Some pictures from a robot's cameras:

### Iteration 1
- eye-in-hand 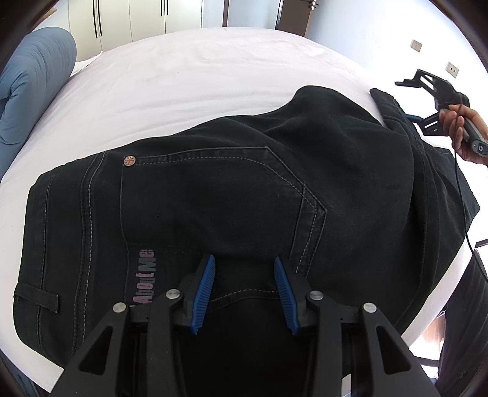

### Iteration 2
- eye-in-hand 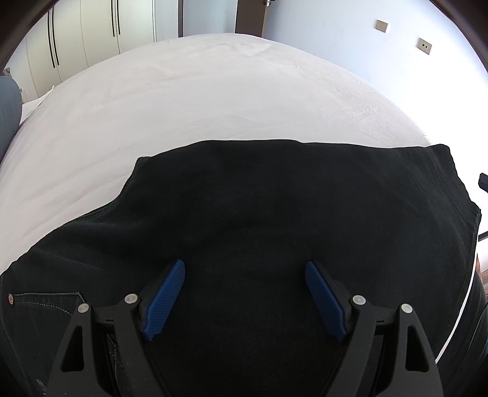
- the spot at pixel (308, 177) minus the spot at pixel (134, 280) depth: 5.5 cm.

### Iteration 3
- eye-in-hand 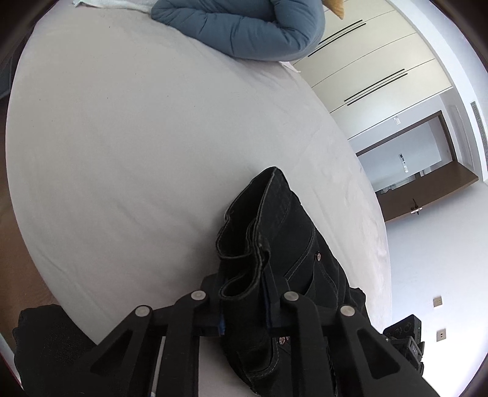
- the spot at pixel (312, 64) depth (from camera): 170.5 cm.
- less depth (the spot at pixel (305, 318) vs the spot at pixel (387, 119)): The spot at pixel (305, 318).
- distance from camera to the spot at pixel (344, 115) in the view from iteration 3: 184.5 cm.
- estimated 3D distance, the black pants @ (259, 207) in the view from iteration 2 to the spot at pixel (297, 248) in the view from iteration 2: 4.5 cm.
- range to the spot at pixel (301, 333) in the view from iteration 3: 5.6 cm.
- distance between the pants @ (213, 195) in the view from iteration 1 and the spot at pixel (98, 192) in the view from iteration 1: 9.7 cm.
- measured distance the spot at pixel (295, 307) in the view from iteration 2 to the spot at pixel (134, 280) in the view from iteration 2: 12.1 cm.
